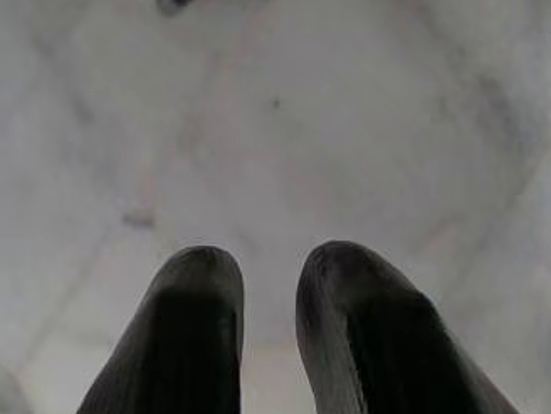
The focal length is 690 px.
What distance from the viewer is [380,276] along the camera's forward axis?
84 millimetres

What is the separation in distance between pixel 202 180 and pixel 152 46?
153 millimetres

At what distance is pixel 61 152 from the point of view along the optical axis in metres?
0.70

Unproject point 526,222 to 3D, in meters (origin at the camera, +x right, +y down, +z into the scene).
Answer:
(0.237, 0.016, 0.668)

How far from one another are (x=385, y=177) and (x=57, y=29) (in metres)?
0.39

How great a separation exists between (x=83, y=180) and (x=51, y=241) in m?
0.07

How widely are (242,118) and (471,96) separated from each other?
225 mm

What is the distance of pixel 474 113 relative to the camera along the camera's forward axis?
2.239 ft

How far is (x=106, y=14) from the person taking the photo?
72.2 centimetres

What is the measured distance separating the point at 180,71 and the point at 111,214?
0.536 ft

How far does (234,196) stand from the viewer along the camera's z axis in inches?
26.92

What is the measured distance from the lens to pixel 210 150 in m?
0.69

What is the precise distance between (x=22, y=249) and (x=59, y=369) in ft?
0.42

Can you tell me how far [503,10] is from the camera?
2.275 feet

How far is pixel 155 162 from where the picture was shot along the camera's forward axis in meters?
0.69

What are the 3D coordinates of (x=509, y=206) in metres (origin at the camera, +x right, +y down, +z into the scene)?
(0.222, 0.000, 0.670)

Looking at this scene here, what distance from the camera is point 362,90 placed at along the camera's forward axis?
2.260 ft

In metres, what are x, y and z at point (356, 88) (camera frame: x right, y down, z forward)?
(0.080, -0.118, 0.689)
